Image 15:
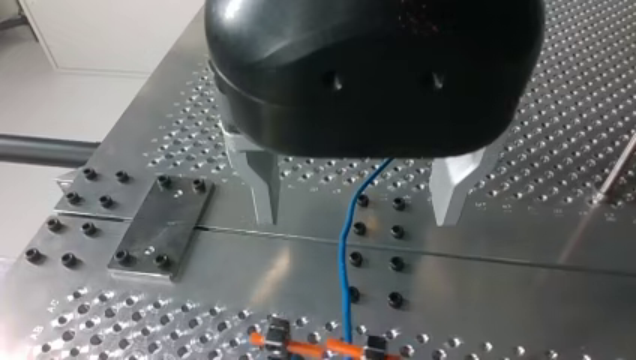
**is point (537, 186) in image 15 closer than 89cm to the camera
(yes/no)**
yes

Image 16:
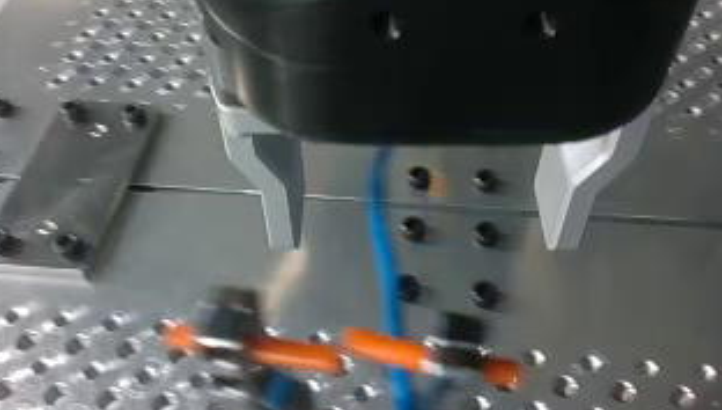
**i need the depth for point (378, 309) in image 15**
around 31.1cm

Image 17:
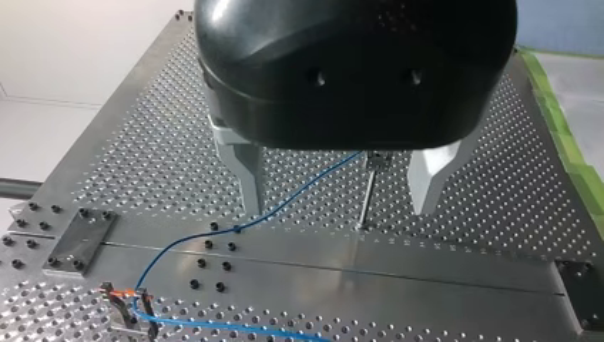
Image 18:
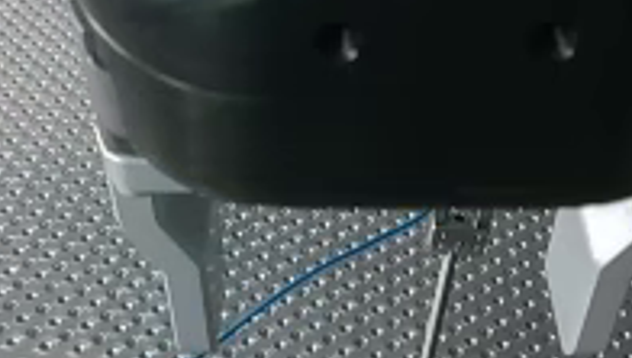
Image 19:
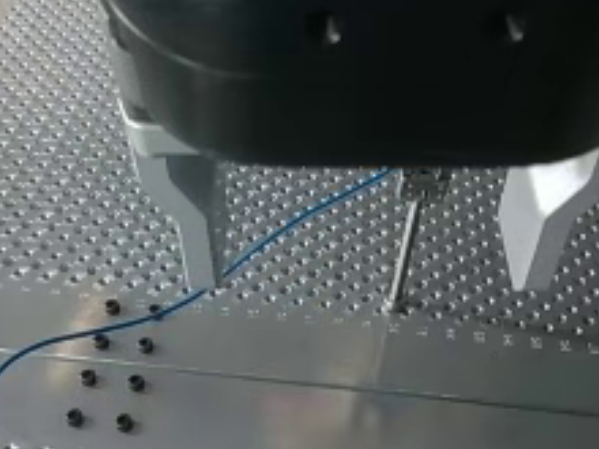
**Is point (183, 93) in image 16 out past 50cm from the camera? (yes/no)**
no

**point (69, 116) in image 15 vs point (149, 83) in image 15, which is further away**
point (69, 116) in image 15

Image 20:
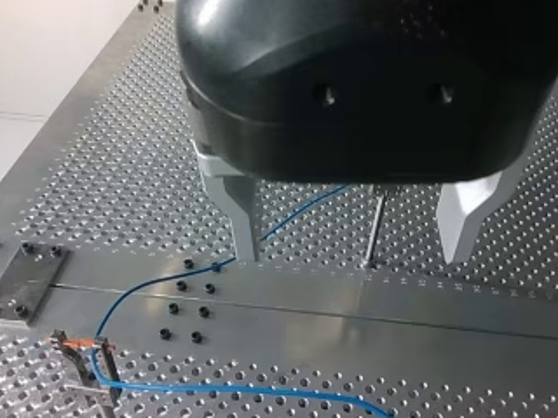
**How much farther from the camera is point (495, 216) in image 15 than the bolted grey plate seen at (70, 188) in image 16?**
5.3cm

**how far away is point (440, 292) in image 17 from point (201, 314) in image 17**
around 28.2cm

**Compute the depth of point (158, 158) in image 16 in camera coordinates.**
around 33.2cm

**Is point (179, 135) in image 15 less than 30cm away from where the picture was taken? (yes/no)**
no

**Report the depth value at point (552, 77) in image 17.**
around 93.8cm

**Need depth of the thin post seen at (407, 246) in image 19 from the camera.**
around 55.4cm

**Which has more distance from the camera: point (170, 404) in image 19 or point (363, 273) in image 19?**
point (363, 273) in image 19

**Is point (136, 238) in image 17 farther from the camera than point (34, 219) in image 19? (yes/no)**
no

